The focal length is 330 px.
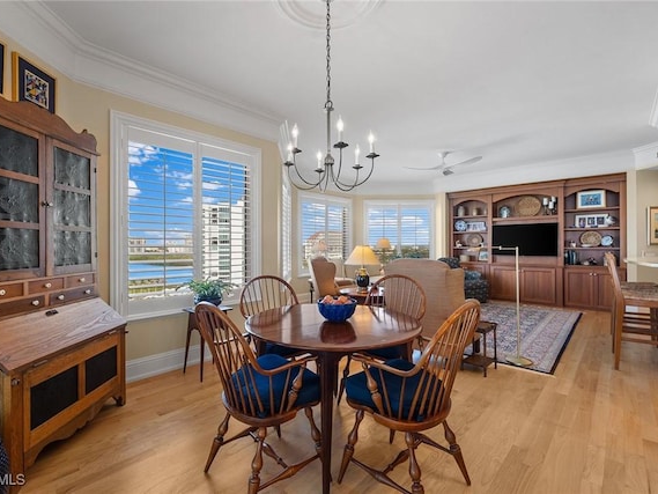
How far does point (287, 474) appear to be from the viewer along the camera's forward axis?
5.29ft

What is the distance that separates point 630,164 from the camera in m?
5.78

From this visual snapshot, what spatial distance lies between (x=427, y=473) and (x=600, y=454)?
1095mm

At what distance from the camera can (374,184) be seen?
8312 mm

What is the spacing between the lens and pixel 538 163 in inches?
258

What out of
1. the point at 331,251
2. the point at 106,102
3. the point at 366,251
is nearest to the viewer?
the point at 106,102

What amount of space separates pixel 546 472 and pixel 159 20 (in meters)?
3.70

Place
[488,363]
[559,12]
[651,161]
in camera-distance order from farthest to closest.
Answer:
[651,161] → [488,363] → [559,12]

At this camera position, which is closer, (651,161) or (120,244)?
(120,244)

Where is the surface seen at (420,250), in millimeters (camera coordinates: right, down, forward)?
(2225, 86, 8210)

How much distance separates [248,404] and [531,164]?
7055 mm

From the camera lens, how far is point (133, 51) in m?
2.62

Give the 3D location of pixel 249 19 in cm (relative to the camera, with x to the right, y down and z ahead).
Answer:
(-55, -157, 225)

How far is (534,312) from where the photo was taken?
19.4 feet

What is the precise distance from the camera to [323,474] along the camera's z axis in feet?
5.34

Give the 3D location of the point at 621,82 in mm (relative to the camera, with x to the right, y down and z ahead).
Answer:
(2797, -1574, 3290)

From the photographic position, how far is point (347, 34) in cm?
243

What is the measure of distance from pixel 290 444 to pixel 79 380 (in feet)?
4.55

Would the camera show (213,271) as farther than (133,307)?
Yes

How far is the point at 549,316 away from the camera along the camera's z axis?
18.6ft

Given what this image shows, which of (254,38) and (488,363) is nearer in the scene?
(254,38)

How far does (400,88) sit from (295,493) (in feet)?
11.1

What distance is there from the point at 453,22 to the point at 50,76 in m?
2.92
